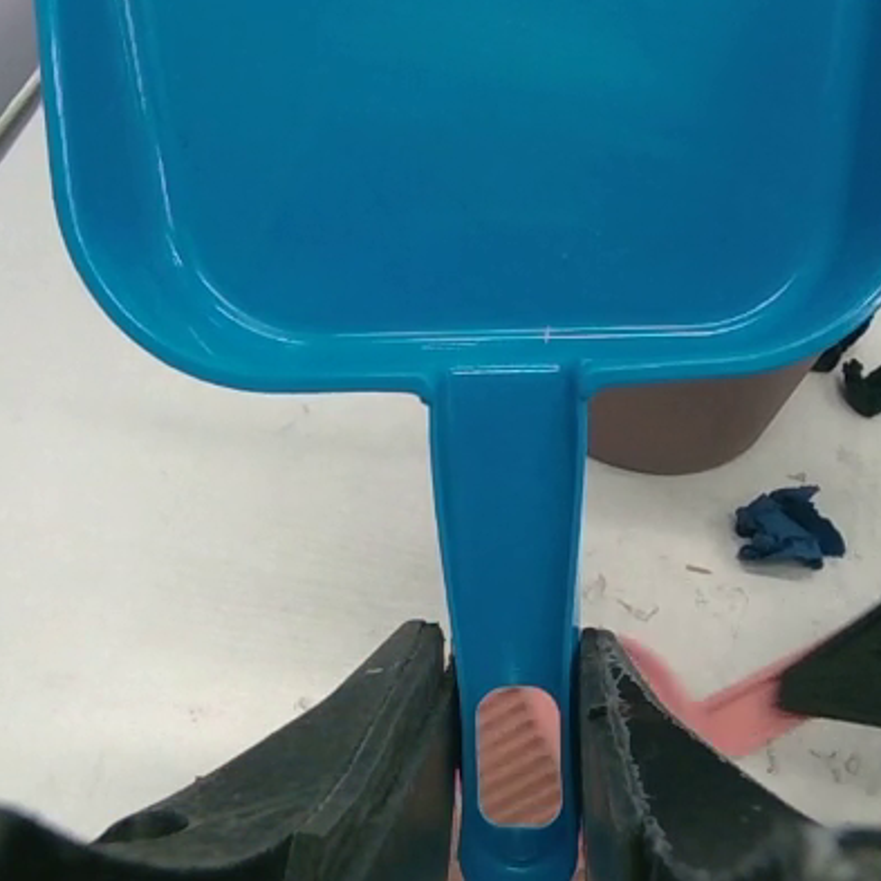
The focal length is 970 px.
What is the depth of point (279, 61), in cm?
12.4
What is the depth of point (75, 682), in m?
0.370
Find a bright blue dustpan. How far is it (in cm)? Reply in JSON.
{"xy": [494, 198], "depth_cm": 13.0}
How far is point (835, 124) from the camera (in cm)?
13.0
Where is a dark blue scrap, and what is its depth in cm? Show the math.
Pixel: (785, 532)
Edges: (736, 527), (835, 527)
Apparent size = 835 - 736 = 99 px
True size: about 4.9 cm
Depth = focal length * true size / apparent size = 970 * 4.9 / 99 = 48.0 cm
